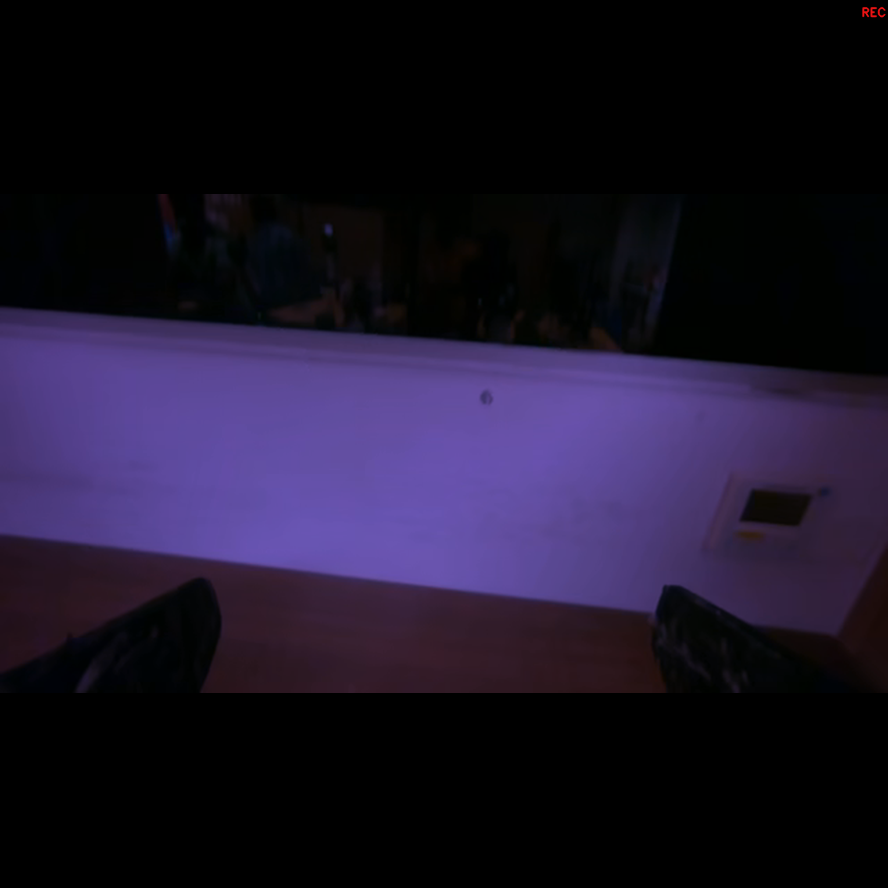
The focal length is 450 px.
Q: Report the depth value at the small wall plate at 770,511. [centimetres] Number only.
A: 60.9
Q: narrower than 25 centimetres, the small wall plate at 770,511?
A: yes
